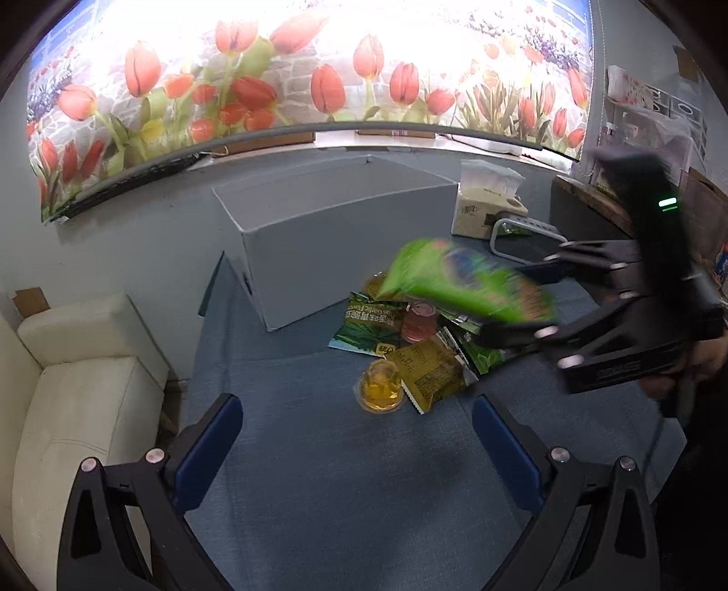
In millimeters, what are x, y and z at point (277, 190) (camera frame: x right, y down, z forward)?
(-128, -194, 394)

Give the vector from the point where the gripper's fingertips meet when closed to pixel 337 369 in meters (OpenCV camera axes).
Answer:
(-0.020, 0.017, 0.130)

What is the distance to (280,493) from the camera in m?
0.173

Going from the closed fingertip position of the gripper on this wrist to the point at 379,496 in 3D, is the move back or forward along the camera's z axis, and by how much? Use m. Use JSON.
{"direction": "forward", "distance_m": 0.044}

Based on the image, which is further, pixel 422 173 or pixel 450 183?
pixel 422 173

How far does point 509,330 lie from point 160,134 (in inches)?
23.20

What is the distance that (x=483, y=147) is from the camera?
597 mm

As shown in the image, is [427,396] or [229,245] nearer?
[427,396]

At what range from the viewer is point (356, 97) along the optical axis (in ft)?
1.288

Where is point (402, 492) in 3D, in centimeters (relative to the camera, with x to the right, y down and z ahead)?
(3.2, 13.2, 17.7)

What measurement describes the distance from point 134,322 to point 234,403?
29.60 inches

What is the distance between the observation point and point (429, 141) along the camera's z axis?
598 mm

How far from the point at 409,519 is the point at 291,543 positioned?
0.087 meters

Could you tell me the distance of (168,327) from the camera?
0.672 m

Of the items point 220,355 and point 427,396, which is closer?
point 427,396

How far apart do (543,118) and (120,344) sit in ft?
4.100

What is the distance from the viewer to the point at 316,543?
0.480 ft

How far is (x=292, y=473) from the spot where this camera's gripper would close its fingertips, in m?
0.115

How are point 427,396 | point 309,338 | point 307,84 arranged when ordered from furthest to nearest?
point 307,84
point 309,338
point 427,396

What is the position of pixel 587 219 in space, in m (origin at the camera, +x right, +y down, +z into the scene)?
(0.706, -0.294, 0.614)

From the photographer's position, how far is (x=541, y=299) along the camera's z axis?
18.0 cm

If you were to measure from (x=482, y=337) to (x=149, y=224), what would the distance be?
67.0 centimetres

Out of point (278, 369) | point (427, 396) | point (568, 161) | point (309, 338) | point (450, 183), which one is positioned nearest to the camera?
point (427, 396)

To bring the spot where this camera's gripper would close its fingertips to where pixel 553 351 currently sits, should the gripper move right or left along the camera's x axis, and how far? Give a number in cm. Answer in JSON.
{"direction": "right", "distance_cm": 10.2}

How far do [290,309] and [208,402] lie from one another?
0.128m

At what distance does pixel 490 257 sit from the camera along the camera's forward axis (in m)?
0.418

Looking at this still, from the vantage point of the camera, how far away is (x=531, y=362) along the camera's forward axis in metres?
0.263
